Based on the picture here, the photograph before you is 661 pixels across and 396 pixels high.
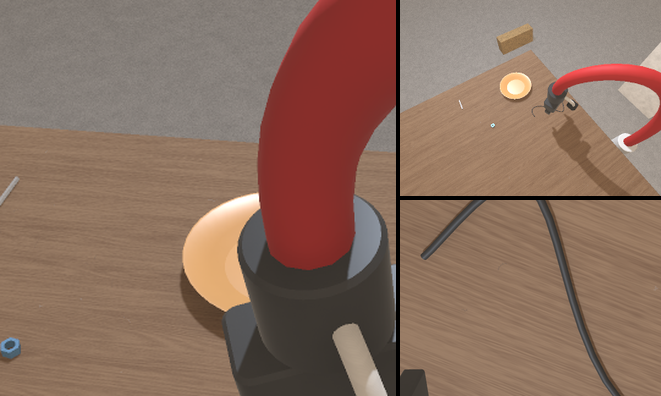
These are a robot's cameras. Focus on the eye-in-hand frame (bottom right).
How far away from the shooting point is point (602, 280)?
19.9 centimetres

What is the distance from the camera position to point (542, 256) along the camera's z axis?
0.200 metres

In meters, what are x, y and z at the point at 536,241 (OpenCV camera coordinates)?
(0.003, -0.028, 0.198)

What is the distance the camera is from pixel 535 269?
20.4 cm

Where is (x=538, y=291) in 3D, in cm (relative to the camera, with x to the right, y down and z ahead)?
(0.4, -0.3, 21.0)

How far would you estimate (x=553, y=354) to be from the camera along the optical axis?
224mm

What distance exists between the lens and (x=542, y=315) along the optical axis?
0.215 m

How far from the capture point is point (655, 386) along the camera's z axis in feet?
0.722

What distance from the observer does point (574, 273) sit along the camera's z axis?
201mm

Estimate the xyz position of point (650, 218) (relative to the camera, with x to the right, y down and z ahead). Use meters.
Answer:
(0.056, -0.037, 0.182)

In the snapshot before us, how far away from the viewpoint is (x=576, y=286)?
0.669 feet

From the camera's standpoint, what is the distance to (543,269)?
0.203 metres
